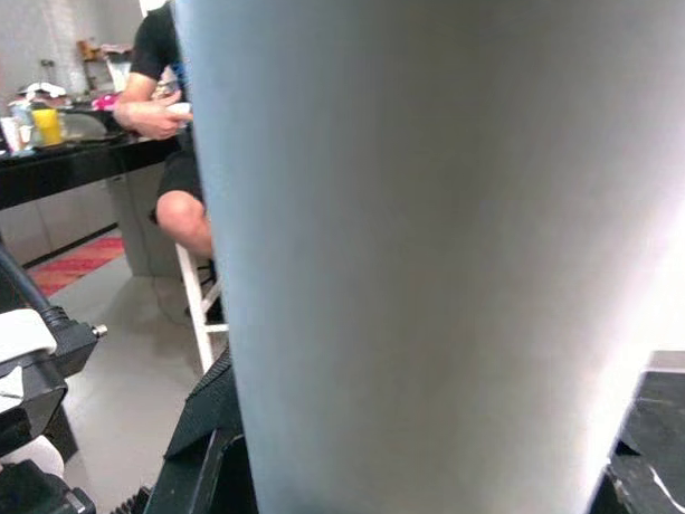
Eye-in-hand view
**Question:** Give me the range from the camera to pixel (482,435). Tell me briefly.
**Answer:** Looks like 5.2 cm.

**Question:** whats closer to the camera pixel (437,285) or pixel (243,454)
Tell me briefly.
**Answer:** Closer: pixel (437,285)

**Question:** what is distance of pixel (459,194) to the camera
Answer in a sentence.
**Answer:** The camera is 3.9 cm from pixel (459,194).

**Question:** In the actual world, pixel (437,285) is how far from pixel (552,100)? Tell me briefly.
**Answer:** Best guess: 1.9 cm.

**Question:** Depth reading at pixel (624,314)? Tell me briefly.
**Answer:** Estimated at 4.7 cm.

